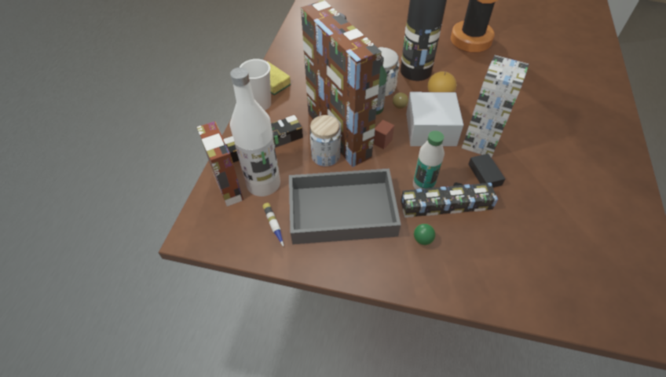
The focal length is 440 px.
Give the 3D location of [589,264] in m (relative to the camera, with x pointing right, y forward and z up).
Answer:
(0.499, 0.847, -0.147)

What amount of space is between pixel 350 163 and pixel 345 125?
0.347 feet

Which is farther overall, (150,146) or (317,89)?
(150,146)

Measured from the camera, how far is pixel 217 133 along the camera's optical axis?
859mm

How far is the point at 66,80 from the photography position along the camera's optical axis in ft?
7.924

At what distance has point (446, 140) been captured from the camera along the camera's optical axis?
102.2cm

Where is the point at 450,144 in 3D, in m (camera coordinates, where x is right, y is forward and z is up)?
(0.279, 1.032, 0.105)

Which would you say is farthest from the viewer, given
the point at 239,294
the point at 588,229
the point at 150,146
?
the point at 150,146

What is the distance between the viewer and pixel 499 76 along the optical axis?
0.863m

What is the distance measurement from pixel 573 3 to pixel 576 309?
108.7 centimetres

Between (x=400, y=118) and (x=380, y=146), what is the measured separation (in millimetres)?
115

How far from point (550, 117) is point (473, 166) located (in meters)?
0.289

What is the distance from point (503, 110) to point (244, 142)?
0.535 metres

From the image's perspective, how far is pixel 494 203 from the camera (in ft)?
2.971

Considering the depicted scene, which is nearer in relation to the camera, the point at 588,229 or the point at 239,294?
the point at 588,229

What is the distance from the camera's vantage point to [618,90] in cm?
115.5

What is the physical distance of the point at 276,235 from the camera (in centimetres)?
88.2

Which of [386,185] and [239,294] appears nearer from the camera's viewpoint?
[386,185]

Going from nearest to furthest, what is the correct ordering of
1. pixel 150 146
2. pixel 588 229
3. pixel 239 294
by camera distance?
pixel 588 229, pixel 239 294, pixel 150 146

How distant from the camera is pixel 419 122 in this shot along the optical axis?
98.9cm

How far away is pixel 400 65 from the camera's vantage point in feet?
3.928

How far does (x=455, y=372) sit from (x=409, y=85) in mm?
965

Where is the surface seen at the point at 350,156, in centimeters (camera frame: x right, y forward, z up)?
(4.0, 98.3, 7.2)
